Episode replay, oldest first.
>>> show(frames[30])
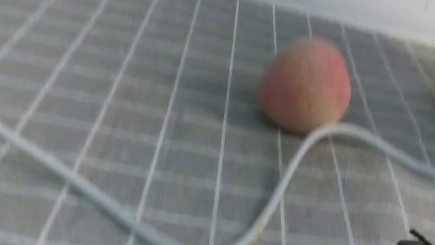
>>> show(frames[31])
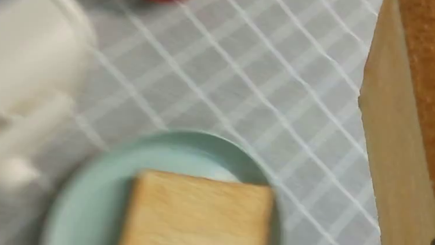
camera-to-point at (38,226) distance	412 mm
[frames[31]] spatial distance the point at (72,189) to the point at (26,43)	166 mm
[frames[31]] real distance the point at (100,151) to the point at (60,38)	166 mm
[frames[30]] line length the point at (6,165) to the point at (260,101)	209 mm
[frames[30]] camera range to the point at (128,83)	479 mm
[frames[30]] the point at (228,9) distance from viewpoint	689 mm
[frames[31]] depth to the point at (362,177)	529 mm
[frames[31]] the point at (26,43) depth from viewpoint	296 mm
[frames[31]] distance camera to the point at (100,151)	452 mm
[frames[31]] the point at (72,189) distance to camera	432 mm
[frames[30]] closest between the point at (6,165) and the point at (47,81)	The point at (6,165)
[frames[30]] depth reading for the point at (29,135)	389 mm
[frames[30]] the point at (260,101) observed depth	463 mm
